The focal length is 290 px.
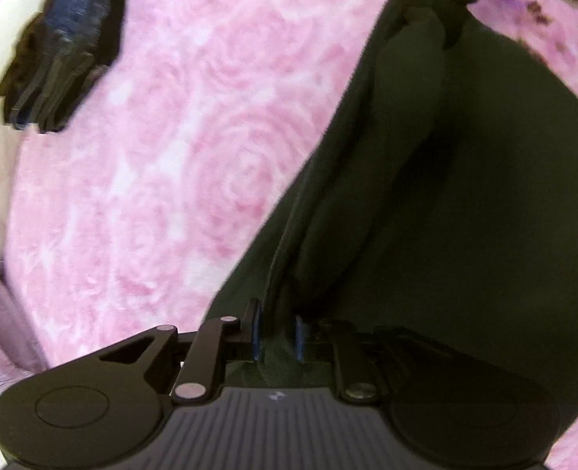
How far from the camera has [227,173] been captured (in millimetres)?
211

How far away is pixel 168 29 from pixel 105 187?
0.20 m

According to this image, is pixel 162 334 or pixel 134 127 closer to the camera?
pixel 162 334

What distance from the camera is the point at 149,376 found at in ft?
0.20

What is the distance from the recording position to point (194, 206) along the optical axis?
0.736 ft

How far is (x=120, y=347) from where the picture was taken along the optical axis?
71 millimetres

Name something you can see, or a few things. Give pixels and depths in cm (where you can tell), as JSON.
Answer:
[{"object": "black garment", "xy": [458, 221]}, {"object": "bedspread", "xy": [164, 175], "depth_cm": 24.2}]

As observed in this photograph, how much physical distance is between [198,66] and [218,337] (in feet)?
0.81

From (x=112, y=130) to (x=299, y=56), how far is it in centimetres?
24.4

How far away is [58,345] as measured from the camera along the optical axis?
1.171ft

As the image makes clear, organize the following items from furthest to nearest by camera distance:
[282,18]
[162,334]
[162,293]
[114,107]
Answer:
[114,107], [162,293], [282,18], [162,334]

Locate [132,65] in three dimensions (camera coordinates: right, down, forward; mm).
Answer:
(-197, -217, 283)

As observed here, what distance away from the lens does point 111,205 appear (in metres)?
0.28

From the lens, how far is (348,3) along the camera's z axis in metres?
0.17

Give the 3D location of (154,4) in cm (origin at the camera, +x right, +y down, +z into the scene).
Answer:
(-18.5, -32.5, 27.7)

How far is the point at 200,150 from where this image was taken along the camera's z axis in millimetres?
224

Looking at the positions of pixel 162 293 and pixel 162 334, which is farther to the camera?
pixel 162 293

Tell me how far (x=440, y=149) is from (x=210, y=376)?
147 millimetres
